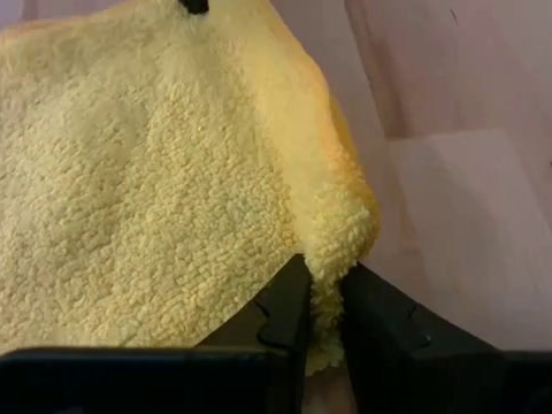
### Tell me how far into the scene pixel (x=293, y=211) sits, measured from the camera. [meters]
0.113 meters

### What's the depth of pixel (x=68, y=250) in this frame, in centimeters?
11.0 centimeters

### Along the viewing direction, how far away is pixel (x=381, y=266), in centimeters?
10.9 centimeters

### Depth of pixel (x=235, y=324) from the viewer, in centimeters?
6.5 centimeters

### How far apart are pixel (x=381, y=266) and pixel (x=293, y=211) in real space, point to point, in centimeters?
3.1 centimeters

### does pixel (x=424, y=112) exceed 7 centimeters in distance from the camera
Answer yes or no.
yes

